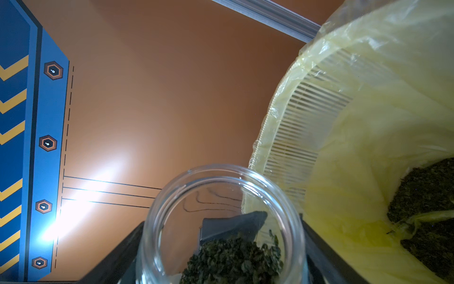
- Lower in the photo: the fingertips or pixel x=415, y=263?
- In the photo, pixel x=415, y=263 appears lower than the fingertips.
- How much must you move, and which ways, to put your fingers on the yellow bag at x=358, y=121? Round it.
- Getting the fingertips onto the yellow bag at x=358, y=121 requires moving 0.20 m to the right, 0.01 m up and 0.15 m forward.
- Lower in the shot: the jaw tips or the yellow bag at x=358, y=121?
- The jaw tips are lower in the shot.
